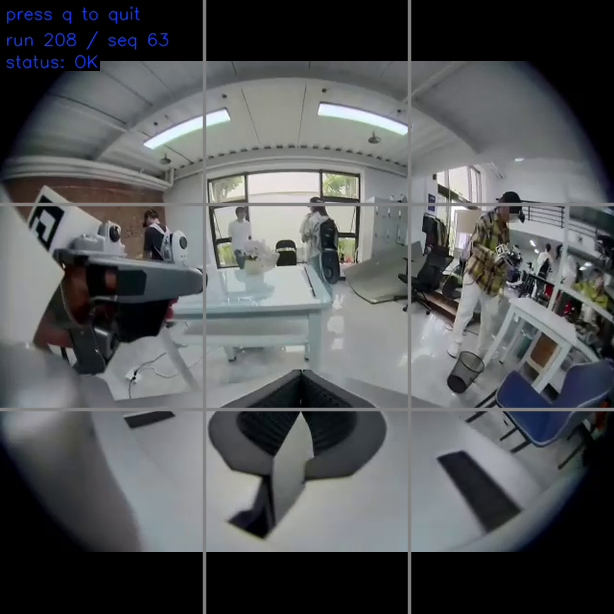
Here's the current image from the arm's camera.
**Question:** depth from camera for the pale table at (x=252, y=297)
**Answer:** 49 cm

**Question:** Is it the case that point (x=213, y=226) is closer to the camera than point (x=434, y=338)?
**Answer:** no

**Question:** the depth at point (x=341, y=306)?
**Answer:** 215 cm

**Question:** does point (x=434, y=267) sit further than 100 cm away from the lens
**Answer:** yes

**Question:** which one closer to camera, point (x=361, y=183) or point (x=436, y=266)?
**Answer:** point (x=436, y=266)

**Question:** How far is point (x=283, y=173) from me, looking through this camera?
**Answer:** 261 cm

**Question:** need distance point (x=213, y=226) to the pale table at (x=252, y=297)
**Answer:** 359 cm

